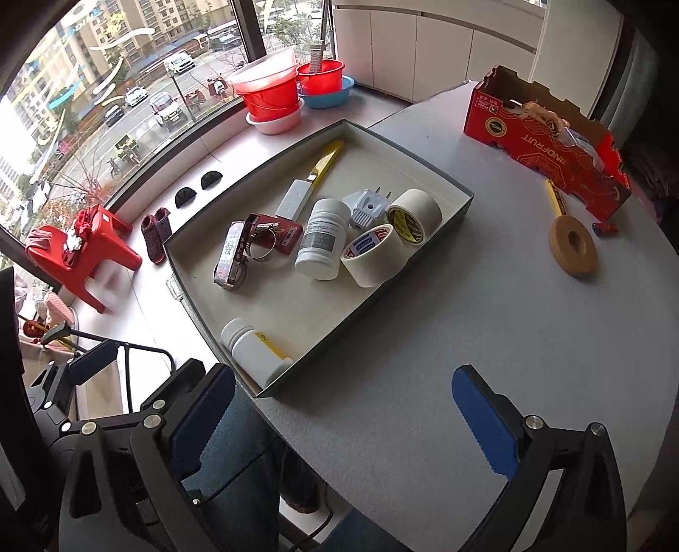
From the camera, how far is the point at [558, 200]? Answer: 26.6 cm.
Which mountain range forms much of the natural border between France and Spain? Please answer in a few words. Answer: The Pyrenees
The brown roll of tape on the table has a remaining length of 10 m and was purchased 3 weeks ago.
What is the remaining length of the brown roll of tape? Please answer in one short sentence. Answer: The remaining length of the brown roll of tape is 10 m.
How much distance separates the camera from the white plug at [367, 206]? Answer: 24.5 cm.
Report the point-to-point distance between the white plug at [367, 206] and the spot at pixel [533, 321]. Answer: 21.0 cm.
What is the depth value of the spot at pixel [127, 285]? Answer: 93.2 cm.
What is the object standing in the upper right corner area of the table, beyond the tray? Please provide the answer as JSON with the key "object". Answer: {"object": "cardboard box"}
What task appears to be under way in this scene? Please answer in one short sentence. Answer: A robot or hand-held gripper appears to be sorting or handling small items on a table with a tray.
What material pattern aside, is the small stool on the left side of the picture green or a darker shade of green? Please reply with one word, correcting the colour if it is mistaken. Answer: Red
